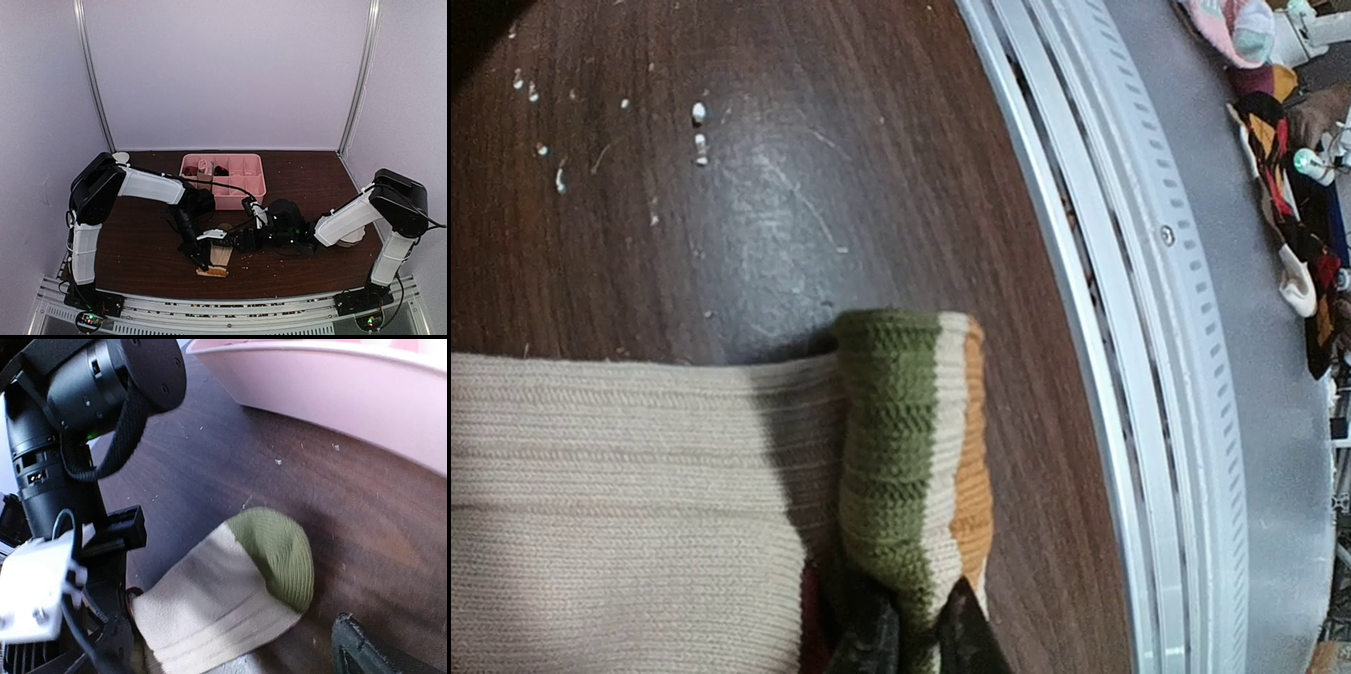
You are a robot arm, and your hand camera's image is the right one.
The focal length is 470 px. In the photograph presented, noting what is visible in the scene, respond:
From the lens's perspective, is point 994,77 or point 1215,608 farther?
point 1215,608

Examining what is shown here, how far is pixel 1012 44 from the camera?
0.525 ft

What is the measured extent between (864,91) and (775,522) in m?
0.112

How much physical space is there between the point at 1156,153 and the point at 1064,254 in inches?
4.40

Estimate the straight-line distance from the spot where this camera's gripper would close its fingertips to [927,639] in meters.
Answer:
0.019

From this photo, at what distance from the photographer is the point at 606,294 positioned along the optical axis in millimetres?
80

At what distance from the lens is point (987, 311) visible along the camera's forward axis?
13.3 centimetres

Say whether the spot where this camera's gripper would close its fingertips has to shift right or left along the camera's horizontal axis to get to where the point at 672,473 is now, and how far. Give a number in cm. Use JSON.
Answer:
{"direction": "left", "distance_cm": 4.5}

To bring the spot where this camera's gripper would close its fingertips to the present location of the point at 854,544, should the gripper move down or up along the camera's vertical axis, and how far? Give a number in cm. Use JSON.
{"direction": "up", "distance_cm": 1.9}

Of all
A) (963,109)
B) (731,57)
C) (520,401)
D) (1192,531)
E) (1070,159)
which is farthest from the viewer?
(1192,531)

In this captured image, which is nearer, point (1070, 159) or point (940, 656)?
point (940, 656)

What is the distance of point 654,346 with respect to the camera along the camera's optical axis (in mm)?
84

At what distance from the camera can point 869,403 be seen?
3.06 inches

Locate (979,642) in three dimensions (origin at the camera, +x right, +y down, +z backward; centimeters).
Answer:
(1.1, 4.7, -6.6)

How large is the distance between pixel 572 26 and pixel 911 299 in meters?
0.114

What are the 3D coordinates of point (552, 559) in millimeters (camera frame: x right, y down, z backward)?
(-63, 37, -61)

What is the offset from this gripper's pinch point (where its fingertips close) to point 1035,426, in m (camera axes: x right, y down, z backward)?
(0.035, -0.030, -0.045)

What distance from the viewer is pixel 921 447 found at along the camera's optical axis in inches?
2.97

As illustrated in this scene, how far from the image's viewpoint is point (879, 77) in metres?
0.123

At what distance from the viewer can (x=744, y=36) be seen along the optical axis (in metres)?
0.101

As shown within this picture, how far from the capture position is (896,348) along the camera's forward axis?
0.075m

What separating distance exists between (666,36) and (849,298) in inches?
3.29

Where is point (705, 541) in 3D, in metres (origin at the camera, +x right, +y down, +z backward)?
(-0.039, 0.035, -0.077)

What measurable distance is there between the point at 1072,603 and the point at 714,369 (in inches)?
5.30

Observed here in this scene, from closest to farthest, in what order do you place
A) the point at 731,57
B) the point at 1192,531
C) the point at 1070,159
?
1. the point at 731,57
2. the point at 1070,159
3. the point at 1192,531

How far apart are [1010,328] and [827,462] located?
0.227 ft
